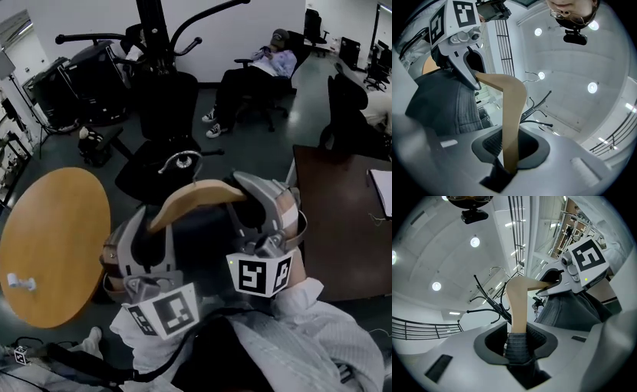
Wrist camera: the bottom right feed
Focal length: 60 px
depth to point [471, 271]: 3.68 m
extra camera distance point [483, 281] compared to point [522, 265]: 0.80 m
lens-to-point [483, 272] distance: 4.57 m
depth of point [543, 259]: 2.23 m
3D dist point [483, 272] to point [483, 281]: 0.92 m
z offset point [478, 295] from point [489, 307]: 3.00 m
